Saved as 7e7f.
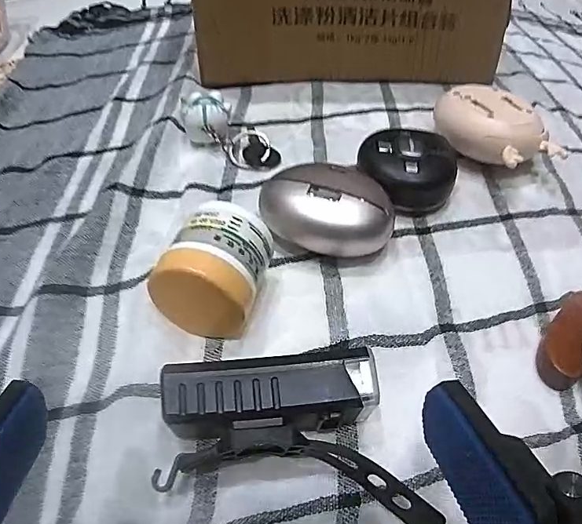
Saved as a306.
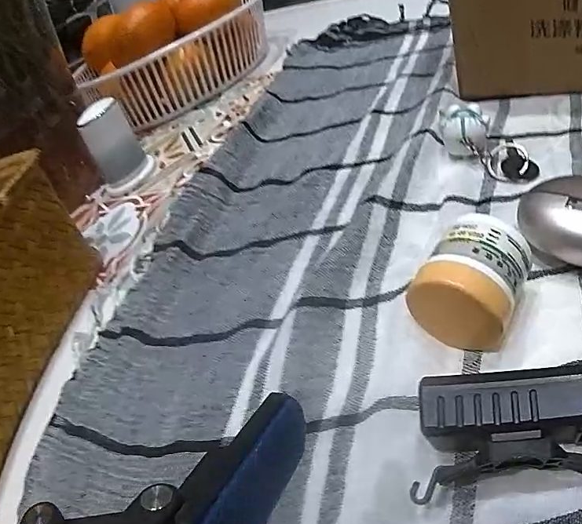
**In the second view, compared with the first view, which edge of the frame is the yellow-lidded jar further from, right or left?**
left

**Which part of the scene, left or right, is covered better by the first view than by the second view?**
right

